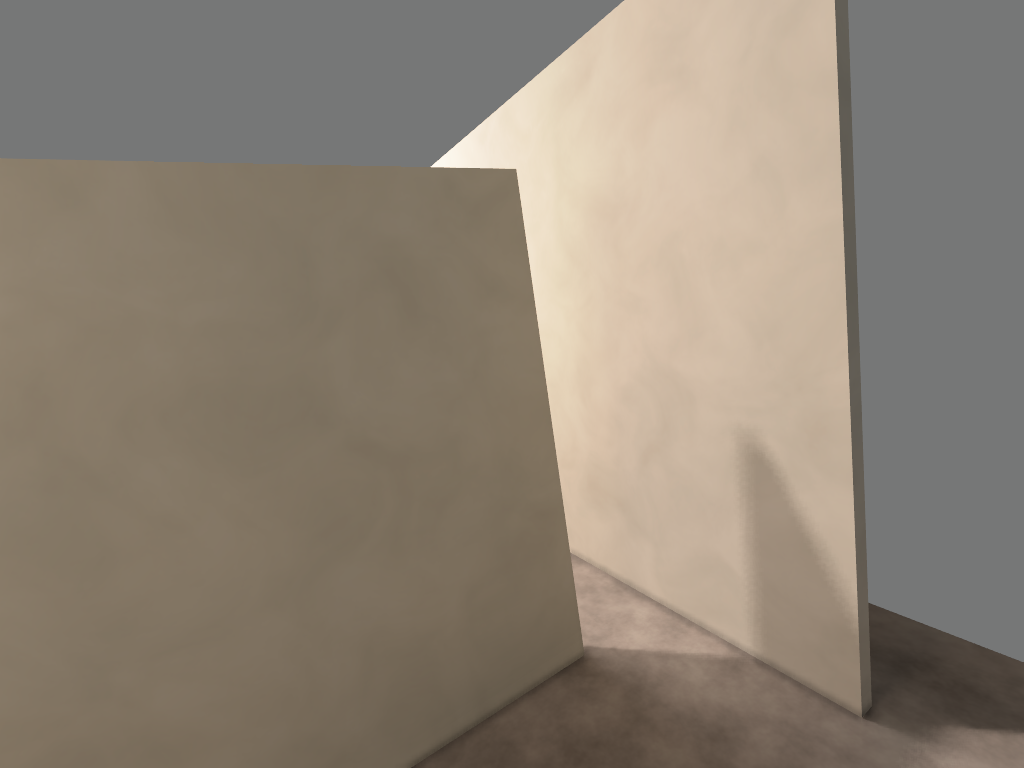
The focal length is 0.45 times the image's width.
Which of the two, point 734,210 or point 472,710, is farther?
point 472,710

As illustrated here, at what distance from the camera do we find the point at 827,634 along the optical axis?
62.83 inches

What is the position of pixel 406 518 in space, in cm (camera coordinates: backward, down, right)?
(-156.2, 43.9, -34.4)

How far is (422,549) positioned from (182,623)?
66.5cm

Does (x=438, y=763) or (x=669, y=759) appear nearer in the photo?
(x=669, y=759)

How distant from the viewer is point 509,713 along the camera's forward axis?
5.836ft

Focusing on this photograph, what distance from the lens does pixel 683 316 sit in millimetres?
1812

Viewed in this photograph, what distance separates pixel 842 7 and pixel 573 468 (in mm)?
2067

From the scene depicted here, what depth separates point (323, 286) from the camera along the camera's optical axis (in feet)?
4.554

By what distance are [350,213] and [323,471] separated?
0.767 metres

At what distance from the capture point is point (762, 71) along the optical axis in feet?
4.593

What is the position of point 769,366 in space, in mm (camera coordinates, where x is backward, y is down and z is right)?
(-1570, -57, 844)

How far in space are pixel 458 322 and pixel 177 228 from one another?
0.801 metres

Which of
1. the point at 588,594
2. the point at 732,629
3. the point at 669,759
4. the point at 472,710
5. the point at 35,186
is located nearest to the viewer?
the point at 35,186

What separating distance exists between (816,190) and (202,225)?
5.446 ft

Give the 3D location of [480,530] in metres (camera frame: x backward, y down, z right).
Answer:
(-1.711, 0.524, -0.113)

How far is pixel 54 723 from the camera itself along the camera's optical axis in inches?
44.55

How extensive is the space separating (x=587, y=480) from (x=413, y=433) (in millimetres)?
1272

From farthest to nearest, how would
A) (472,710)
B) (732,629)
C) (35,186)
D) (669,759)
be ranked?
(732,629), (472,710), (669,759), (35,186)

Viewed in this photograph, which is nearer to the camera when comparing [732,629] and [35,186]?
[35,186]

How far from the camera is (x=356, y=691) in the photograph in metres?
1.508

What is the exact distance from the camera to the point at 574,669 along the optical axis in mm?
1942

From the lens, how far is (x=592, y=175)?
205.3 cm
